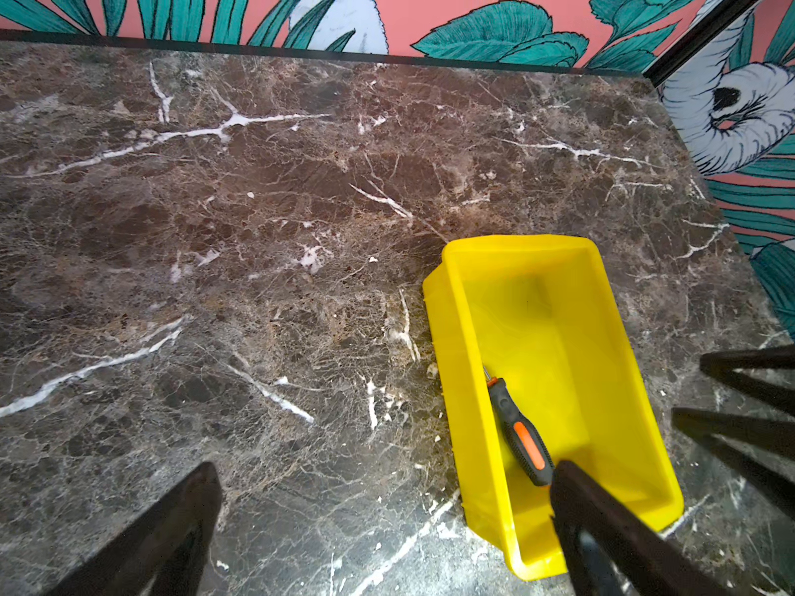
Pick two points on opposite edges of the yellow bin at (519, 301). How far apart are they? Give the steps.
Physical size ≈ 18.3 cm
Edge pixels: (449, 427), (635, 363)
Size in the image = √((635 - 449)² + (427 - 363)²) = 197 px
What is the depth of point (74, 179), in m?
0.293
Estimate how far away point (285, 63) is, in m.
0.404
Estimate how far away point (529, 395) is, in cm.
35.7
